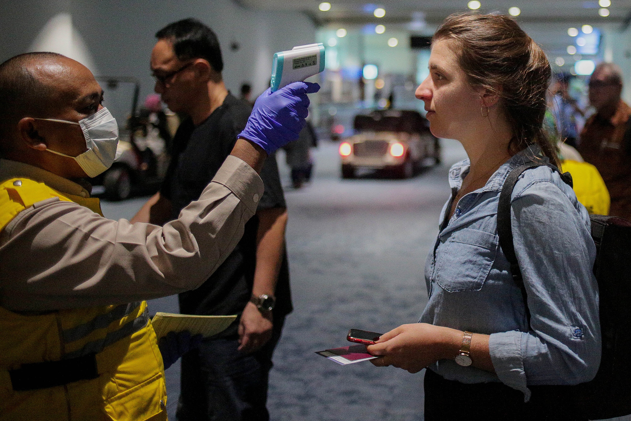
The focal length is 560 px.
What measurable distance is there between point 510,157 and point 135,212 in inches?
281

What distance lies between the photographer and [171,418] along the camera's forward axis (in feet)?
8.42

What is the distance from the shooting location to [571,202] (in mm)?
1222

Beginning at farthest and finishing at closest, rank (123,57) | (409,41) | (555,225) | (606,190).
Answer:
(409,41) → (123,57) → (606,190) → (555,225)

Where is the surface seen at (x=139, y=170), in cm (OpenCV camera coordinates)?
(-278, -63, 888)

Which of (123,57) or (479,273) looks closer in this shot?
(479,273)

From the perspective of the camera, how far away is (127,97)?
9.73 metres

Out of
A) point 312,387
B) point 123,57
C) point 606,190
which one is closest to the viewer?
point 606,190

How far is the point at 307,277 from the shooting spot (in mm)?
5293

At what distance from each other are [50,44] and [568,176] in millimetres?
4747

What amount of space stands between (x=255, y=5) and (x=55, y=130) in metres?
14.7

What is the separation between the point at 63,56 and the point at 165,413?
85 cm

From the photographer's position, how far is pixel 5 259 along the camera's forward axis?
1066 millimetres

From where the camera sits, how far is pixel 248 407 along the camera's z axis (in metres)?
1.94

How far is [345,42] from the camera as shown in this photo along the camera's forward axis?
28.5 m

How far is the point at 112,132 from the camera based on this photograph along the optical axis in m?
1.26

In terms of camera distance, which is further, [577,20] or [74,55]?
[577,20]

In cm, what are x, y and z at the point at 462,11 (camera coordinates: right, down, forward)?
(39, -53, 150)

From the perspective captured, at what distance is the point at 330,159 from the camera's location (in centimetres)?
1708

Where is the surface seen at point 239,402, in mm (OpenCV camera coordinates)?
(-260, 654, 1916)

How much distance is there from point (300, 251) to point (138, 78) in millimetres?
5181

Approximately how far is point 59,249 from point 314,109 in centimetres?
2321

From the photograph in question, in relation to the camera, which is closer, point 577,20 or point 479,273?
point 479,273
